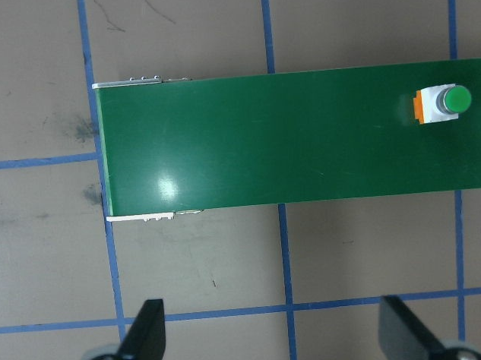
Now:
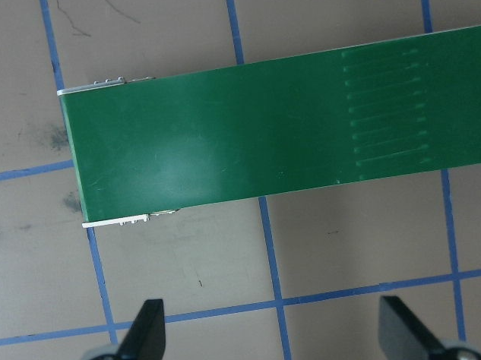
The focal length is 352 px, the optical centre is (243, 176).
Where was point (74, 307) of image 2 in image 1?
[85, 299]
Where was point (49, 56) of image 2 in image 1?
[81, 48]
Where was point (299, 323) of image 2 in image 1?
[307, 329]
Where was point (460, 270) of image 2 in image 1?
[465, 286]
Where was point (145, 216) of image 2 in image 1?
[170, 214]
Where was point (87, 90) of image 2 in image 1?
[123, 85]
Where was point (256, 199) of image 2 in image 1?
[275, 205]
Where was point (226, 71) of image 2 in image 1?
[262, 78]
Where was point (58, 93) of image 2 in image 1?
[94, 86]
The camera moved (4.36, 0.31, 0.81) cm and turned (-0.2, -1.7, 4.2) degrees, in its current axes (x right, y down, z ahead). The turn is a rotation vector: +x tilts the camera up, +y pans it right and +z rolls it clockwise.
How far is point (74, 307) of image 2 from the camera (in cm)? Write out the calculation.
Match in image 1: (85, 299)
Lens distortion: small
Without the rotation = (85, 299) rotated by (0.2, 1.7, -4.2) degrees = (107, 307)
Disparity in x = 107 − 74 = 33 px
Pixels from centre = 107 − 243 = -136 px
Depth = (focal length × move right − pixels from centre × move ahead) / disparity = (352 × 4.36 − (-136) × 0.81) / 33 = (1534.72 − (-110.16)) / 33 = 1644.88 / 33 = 49.8 cm
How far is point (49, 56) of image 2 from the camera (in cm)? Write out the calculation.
Match in image 1: (81, 48)
Lens distortion: small
Without the rotation = (81, 48) rotated by (0.2, 1.7, -4.2) degrees = (84, 60)
Disparity in x = 84 − 49 = 35 px
Pixels from centre = 84 − 243 = -159 px
Depth = (focal length × move right − pixels from centre × move ahead) / disparity = (352 × 4.36 − (-159) × 0.81) / 35 = (1534.72 − (-128.79)) / 35 = 1663.51 / 35 = 47.5 cm
